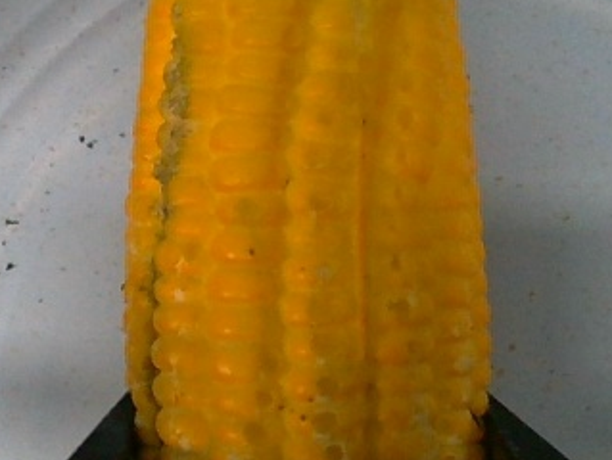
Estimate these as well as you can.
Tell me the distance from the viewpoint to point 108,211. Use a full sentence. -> Relative to the camera, point 108,211 sits at a depth of 12.5 centimetres.
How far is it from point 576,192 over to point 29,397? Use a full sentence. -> The distance of point 576,192 from point 29,397 is about 9.7 centimetres.
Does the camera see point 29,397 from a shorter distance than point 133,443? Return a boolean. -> false
